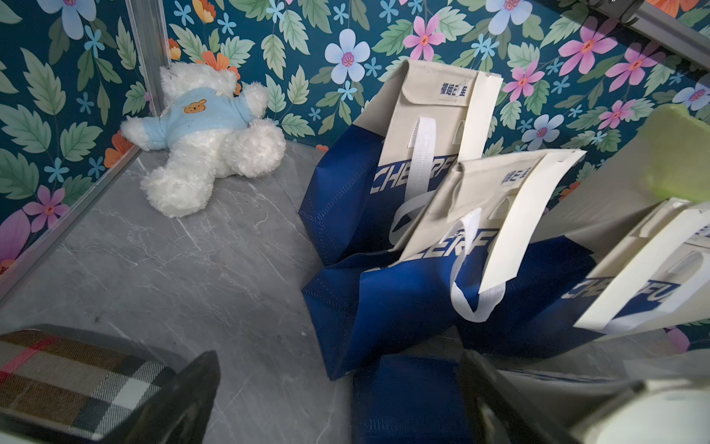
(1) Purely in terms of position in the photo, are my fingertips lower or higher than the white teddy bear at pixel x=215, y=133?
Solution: Lower.
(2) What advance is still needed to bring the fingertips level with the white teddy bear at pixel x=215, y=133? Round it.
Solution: 33 cm.
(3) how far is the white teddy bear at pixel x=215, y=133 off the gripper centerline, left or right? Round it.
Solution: Left by 19 cm.
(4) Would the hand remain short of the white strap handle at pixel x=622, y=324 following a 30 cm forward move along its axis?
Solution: No.
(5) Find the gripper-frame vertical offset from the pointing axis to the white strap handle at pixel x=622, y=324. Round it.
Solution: Down by 9 cm.
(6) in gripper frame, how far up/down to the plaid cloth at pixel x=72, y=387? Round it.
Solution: Down by 11 cm.
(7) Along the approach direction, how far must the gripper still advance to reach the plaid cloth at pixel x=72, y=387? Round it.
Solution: 6 cm.
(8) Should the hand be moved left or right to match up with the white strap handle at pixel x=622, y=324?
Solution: Right.
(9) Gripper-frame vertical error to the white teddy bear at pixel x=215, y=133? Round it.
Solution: Up by 3 cm.
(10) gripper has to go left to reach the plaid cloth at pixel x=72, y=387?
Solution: Yes.
